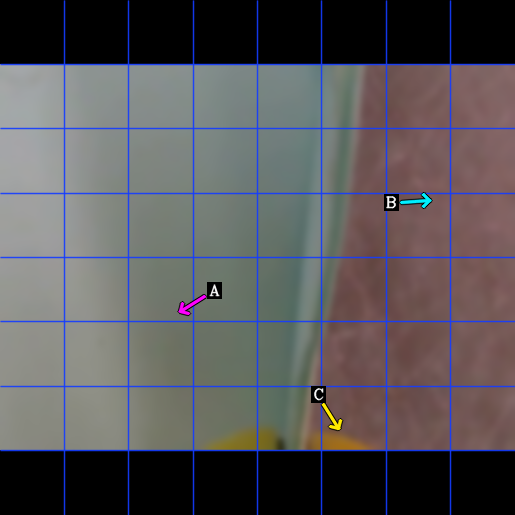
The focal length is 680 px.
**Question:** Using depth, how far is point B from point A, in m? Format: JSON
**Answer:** {"answer_m": 0.106}

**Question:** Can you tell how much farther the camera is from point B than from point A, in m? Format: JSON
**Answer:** {"answer_m": 0.056}

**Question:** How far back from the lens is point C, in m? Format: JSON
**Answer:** {"answer_m": 0.229}

